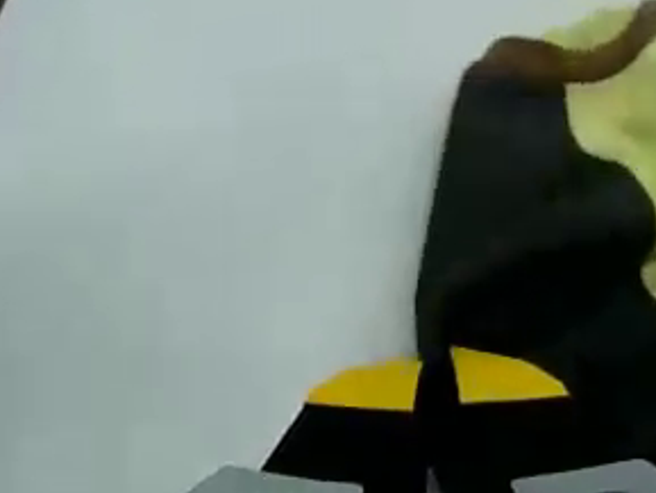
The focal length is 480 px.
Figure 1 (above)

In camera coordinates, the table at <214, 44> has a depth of 0.252 m.
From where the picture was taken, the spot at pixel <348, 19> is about 0.247 m away.
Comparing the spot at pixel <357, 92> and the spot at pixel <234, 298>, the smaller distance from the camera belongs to the spot at pixel <234, 298>.
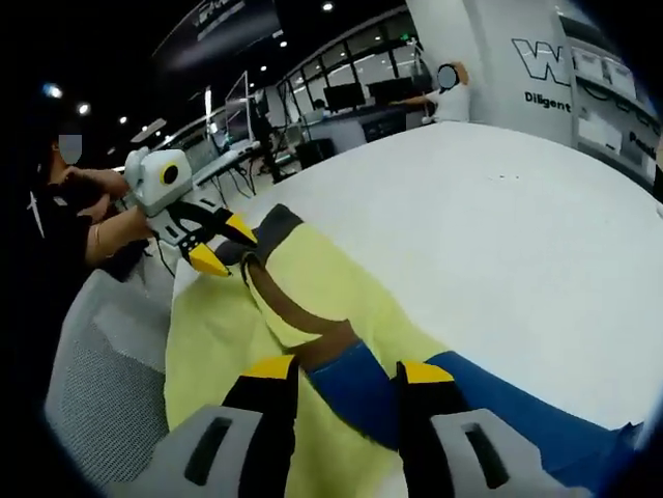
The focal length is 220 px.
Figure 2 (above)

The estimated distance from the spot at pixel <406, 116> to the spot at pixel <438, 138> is 1.763 m.
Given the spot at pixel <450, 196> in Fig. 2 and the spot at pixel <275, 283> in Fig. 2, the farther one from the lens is the spot at pixel <450, 196> in Fig. 2.
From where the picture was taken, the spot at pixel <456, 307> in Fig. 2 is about 0.162 m away.
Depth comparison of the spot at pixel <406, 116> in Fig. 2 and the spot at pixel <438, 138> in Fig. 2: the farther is the spot at pixel <406, 116> in Fig. 2.
